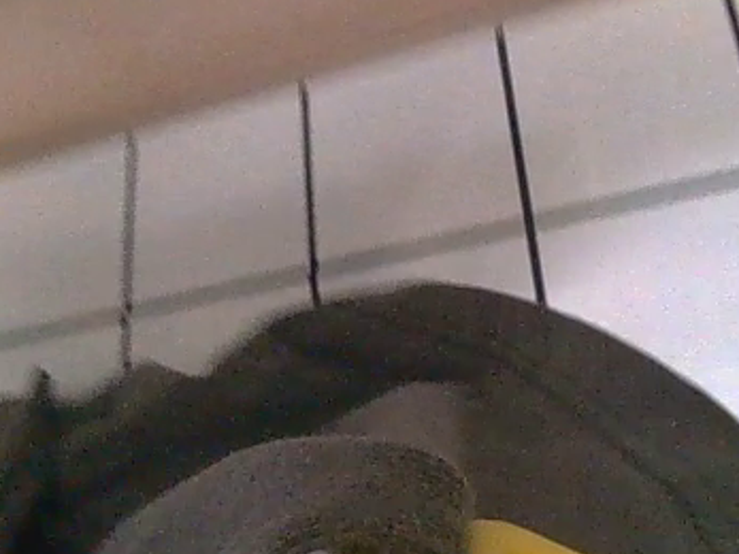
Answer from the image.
Prompt: Check which of the spot at (24, 199) and the spot at (256, 399) is farther from the camera. Answer in a sentence.
Response: Looking at the spot at (24, 199) and the spot at (256, 399), the one further back is the spot at (24, 199).

Prompt: Can you tell how far the spot at (371, 45) is from the camera? Answer in a sentence.
Response: Relative to the camera, the spot at (371, 45) sits at a depth of 40.6 centimetres.

Prompt: Estimate depth: the spot at (188, 47). Answer in a sentence.
Response: The spot at (188, 47) has a depth from the camera of 41.2 centimetres.

Prompt: Quick one: depth of the spot at (657, 346)? Tell me briefly.
Response: The depth of the spot at (657, 346) is 31.3 centimetres.

Prompt: Give an estimate of the distance between the spot at (216, 280) and the spot at (33, 75). Answer in a sentence.
Response: In the real scene, the spot at (216, 280) and the spot at (33, 75) are separated by 14.2 centimetres, point to point.

Prompt: I'd like the distance from the camera to the spot at (216, 280). Answer in a sentence.
Response: The camera is separated from the spot at (216, 280) by 40.0 centimetres.

